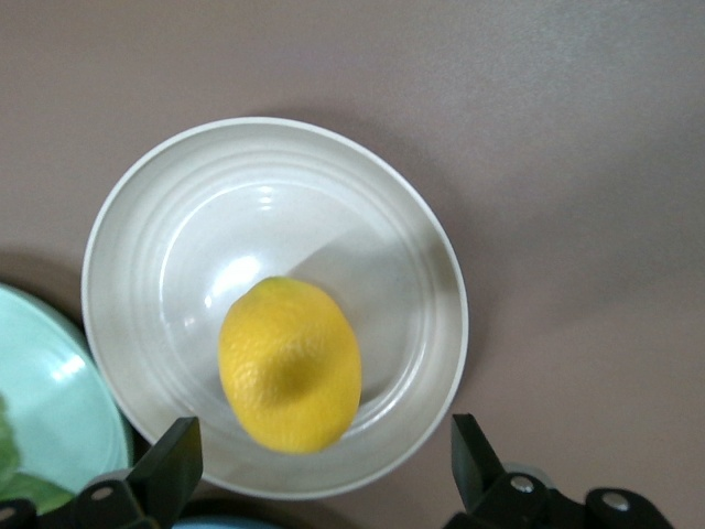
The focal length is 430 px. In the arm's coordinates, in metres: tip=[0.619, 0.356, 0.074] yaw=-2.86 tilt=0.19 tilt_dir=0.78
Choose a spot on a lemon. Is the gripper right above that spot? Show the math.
Lemon: pixel (290, 366)
Where the gripper would land: (334, 404)
Error right in the picture ≈ -0.017 m
Error up in the picture ≈ 0.018 m
Picture right, in the arm's axes = (cos(yaw), sin(yaw)) = (cos(-2.86), sin(-2.86)) = (-0.961, -0.278)
Picture up, in the arm's axes = (-sin(yaw), cos(yaw)) = (0.278, -0.961)
Move = error right * picture right + error up * picture up = -0.017 * (-0.961, -0.278) + 0.018 * (0.278, -0.961) = (0.021, -0.013) m
Target = tip + move = (0.619, 0.356) + (0.021, -0.013) = (0.640, 0.343) m
Length of the move = sqrt(0.021^2 + (-0.013)^2) = 0.025 m
Lined up (within 0.02 m)? 0.025 >= 0.02, so no
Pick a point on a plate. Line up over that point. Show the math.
Plate: pixel (240, 201)
Where the gripper would land: (334, 404)
Error right in the picture ≈ -0.056 m
Error up in the picture ≈ 0.081 m
Picture right, in the arm's axes = (cos(yaw), sin(yaw)) = (cos(-2.86), sin(-2.86)) = (-0.961, -0.278)
Picture up, in the arm's axes = (-sin(yaw), cos(yaw)) = (0.278, -0.961)
Move = error right * picture right + error up * picture up = -0.056 * (-0.961, -0.278) + 0.081 * (0.278, -0.961) = (0.076, -0.062) m
Target = tip + move = (0.619, 0.356) + (0.076, -0.062) = (0.695, 0.294) m
Length of the move = sqrt(0.076^2 + (-0.062)^2) = 0.098 m
Lined up already (within 0.02 m)? 0.098 >= 0.02, so no
